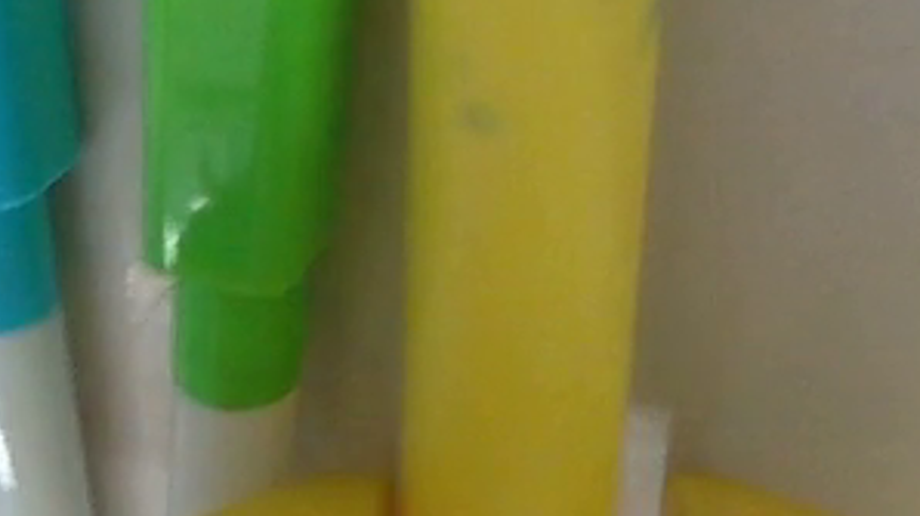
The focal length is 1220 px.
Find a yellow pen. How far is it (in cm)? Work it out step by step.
Position in the image: (544, 66)
Endpoints: (409, 83), (652, 104)
Size in the image = √((652 − 409)² + (104 − 83)²) = 244 px
Physical size ≈ 1.4 cm
Depth = focal length × physical size / size in the image = 1220 × 1.4 / 244 = 7.0 cm
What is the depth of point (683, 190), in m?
0.083
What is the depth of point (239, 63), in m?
0.072
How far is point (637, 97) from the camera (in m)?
0.071
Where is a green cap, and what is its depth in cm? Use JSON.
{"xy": [257, 97], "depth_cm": 7.3}
